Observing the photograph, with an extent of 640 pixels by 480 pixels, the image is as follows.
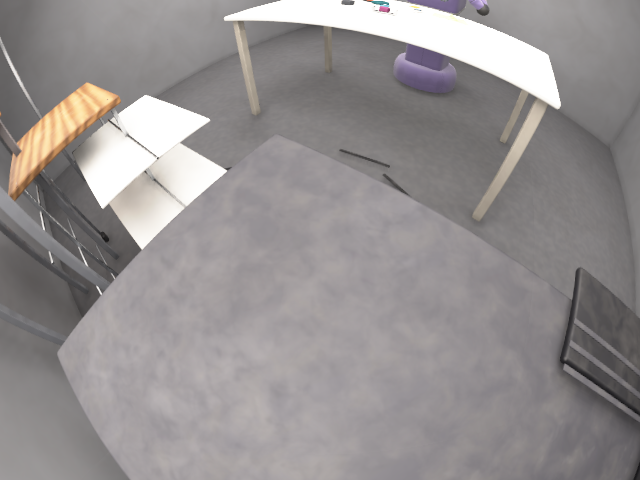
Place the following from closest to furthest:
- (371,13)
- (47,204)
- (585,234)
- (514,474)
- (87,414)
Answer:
(514,474) < (87,414) < (371,13) < (585,234) < (47,204)

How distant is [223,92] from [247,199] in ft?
7.01

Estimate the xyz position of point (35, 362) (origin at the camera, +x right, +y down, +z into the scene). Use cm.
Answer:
(-89.6, 38.6, 45.5)

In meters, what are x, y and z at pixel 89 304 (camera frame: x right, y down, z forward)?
(-1.202, 0.336, 1.040)

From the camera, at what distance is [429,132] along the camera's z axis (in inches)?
63.64

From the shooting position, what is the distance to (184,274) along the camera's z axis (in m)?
0.35

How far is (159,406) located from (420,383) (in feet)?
1.05

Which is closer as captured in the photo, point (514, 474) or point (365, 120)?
point (514, 474)

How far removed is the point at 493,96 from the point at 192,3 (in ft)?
10.19

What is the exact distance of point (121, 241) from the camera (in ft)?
4.07

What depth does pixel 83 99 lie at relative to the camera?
2.086 feet

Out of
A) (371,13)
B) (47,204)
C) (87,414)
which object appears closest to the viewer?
(87,414)

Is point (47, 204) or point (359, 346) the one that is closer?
point (359, 346)

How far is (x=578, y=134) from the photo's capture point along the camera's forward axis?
70.14 inches

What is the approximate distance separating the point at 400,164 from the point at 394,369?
1.35 metres

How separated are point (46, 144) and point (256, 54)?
2711 millimetres

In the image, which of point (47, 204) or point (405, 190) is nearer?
point (405, 190)

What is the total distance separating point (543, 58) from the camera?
0.88m

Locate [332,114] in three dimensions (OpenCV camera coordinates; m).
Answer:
(0.085, -0.857, 1.731)

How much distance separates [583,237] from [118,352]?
6.984 ft

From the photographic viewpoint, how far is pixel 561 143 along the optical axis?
1.65 metres

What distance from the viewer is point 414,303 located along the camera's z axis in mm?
323

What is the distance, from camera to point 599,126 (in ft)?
5.59
